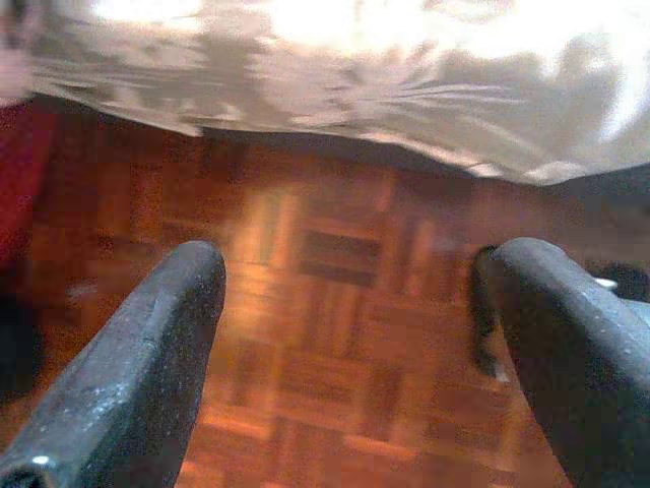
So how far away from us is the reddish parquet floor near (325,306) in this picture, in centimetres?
I'd estimate 70 cm.
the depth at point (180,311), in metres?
Around 0.07 m.
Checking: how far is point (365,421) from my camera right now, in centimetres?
Somewhere near 72 cm.
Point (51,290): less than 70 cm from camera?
No.
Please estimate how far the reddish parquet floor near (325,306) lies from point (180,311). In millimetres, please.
~640 mm
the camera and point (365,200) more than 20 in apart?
Yes.
